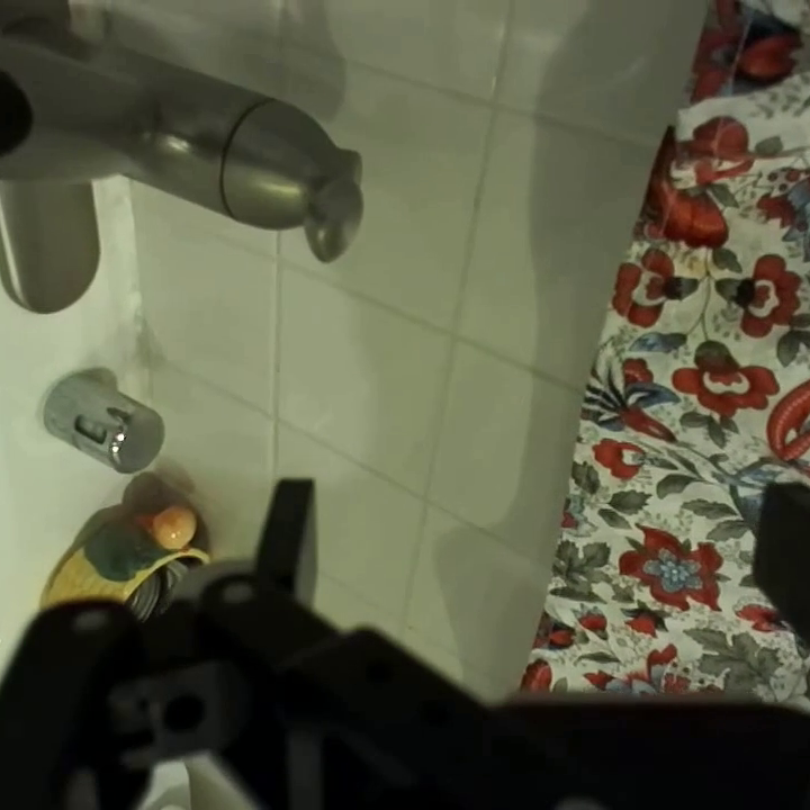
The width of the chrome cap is 4.1 cm.
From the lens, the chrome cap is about 48.1 cm away.
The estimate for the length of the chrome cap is 7.6 cm.
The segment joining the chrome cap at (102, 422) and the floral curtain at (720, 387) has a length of 35.2 cm.
